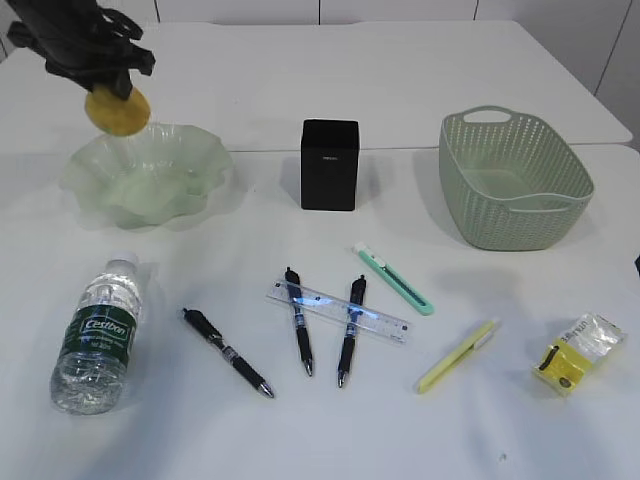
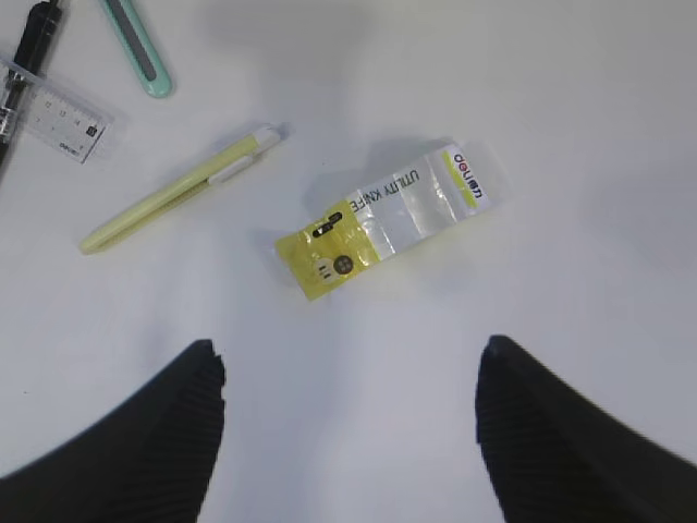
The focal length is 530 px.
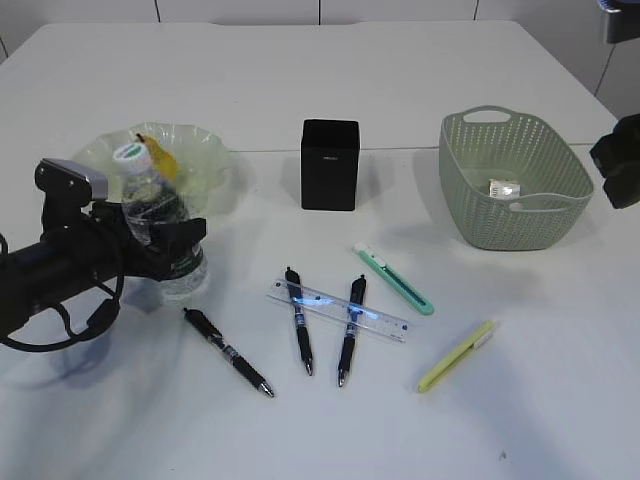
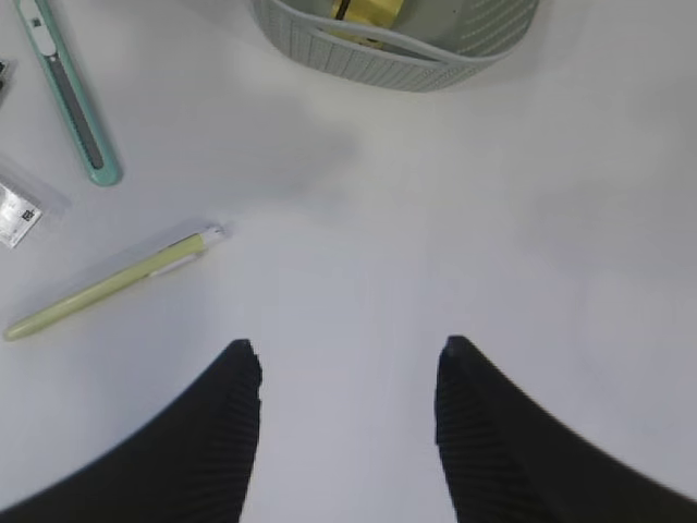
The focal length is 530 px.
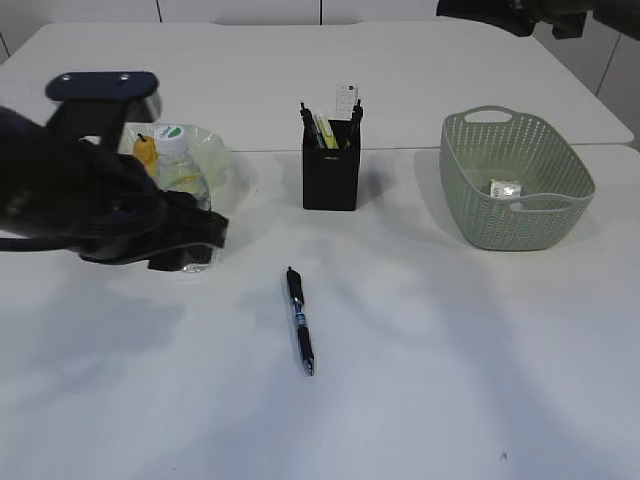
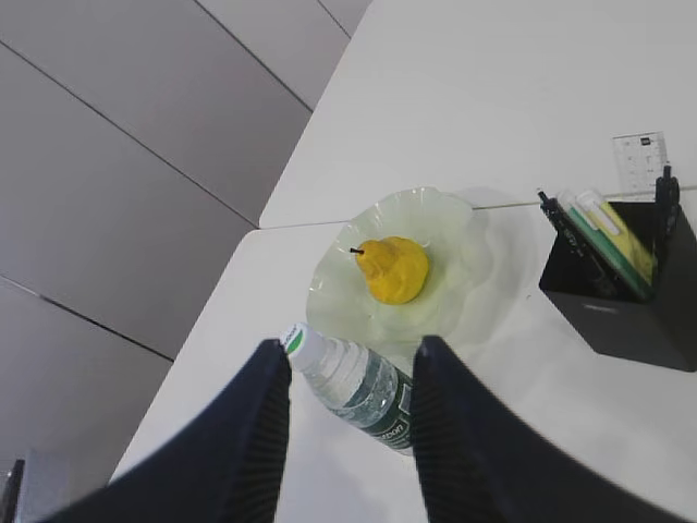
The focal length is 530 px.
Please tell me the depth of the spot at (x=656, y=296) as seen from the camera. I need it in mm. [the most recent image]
322 millimetres

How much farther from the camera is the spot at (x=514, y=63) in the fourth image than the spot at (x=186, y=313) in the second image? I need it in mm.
54 millimetres

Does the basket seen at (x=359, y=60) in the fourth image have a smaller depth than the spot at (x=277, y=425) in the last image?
No

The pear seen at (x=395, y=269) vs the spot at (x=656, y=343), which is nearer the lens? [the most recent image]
The spot at (x=656, y=343)

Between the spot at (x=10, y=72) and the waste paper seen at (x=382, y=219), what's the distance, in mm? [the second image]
230 millimetres

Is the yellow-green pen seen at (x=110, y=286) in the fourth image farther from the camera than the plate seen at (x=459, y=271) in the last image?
No

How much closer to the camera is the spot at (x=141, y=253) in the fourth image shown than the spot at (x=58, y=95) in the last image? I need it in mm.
886 millimetres

